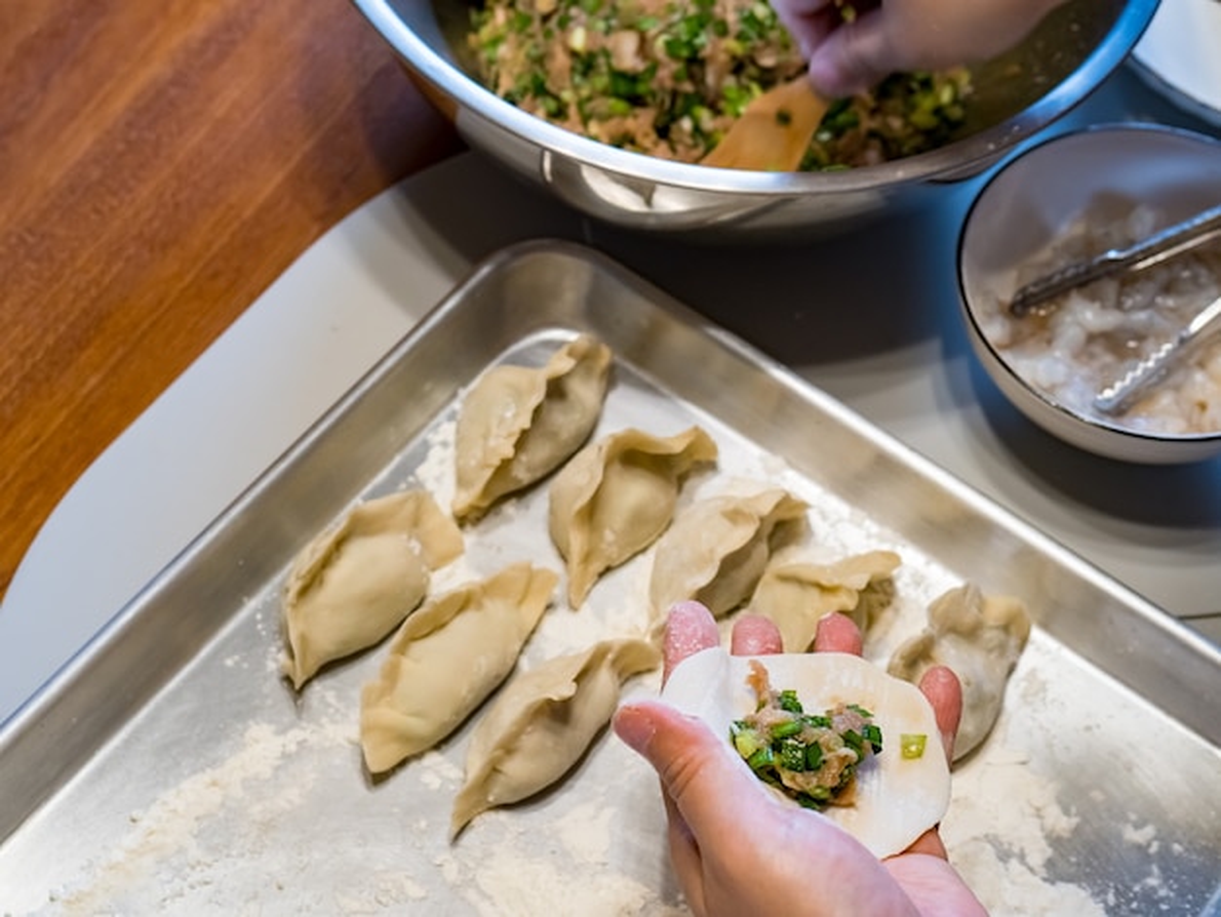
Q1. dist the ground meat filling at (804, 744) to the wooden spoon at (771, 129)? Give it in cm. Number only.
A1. 26.9

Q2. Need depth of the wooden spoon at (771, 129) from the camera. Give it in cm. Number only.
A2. 81.7

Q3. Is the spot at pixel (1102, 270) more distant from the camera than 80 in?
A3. no

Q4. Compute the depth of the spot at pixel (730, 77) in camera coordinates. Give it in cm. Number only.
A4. 86.4

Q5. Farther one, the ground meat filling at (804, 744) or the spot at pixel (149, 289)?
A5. spot at pixel (149, 289)

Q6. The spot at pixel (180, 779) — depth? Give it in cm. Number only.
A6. 79.5

